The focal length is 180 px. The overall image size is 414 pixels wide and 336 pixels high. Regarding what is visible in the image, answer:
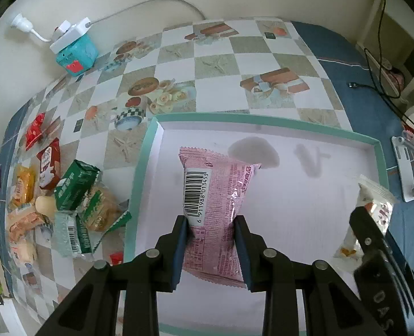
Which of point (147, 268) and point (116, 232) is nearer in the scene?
point (147, 268)

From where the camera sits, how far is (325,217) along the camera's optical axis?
15.4 cm

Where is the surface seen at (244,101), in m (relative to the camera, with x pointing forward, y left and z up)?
(0.209, -0.048, 0.085)

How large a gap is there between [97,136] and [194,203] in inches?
8.10

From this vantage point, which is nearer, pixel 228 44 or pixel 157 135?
pixel 157 135

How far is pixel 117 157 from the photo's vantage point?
208 mm

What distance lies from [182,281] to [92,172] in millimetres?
168

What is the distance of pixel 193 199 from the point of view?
0.373 ft

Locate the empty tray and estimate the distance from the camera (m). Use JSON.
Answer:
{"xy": [267, 122], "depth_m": 0.175}

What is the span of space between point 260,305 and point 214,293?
0.051 metres

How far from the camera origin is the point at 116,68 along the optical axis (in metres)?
0.274

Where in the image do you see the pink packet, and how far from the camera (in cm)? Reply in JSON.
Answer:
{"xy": [218, 208], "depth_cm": 11.0}

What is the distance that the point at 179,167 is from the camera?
191 millimetres

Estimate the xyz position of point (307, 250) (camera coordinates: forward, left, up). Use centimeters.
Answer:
(14.6, -10.6, -8.6)

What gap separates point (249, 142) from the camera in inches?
7.46

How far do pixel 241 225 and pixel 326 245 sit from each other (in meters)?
0.129

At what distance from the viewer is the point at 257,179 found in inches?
6.96

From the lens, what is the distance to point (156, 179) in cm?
19.0

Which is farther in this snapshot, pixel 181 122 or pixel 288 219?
pixel 181 122
